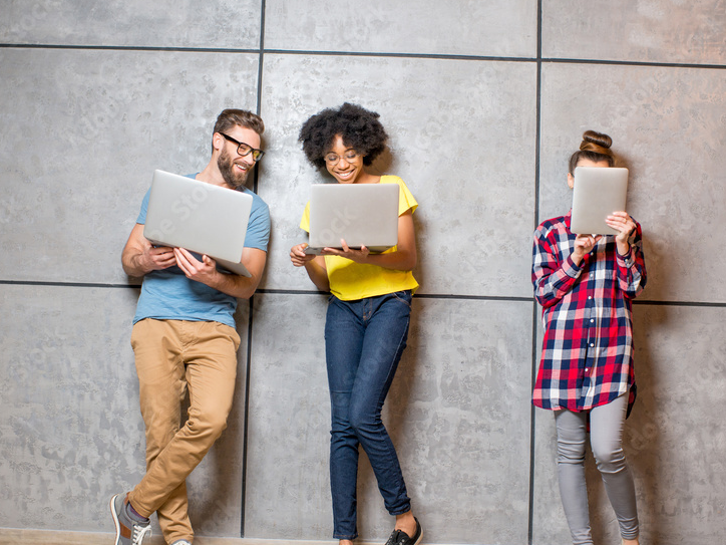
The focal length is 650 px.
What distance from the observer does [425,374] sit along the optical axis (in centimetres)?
275

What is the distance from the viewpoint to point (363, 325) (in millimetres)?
2482

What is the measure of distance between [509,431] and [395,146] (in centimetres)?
131

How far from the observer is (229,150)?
102 inches

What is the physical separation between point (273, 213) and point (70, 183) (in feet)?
2.95

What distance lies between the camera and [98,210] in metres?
2.85

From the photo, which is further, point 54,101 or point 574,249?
point 54,101

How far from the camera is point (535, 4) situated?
2.80m

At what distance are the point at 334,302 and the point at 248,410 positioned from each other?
637 millimetres

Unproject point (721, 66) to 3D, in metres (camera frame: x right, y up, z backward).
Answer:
(1.58, 0.91, -2.77)

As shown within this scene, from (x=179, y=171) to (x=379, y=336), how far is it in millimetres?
1170

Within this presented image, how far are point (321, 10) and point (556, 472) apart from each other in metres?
2.24

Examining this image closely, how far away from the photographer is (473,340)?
2.75 m

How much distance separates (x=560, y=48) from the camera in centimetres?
279

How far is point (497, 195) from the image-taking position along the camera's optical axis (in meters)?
2.77

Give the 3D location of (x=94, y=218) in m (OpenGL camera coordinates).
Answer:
(-1.16, 0.24, -2.85)

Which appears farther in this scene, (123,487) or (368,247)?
(123,487)

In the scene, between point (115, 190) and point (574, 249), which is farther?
point (115, 190)

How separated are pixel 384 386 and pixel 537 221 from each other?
100 cm

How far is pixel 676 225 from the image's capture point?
2.74 m

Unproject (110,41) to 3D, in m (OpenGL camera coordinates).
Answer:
(-1.11, 1.02, -2.88)
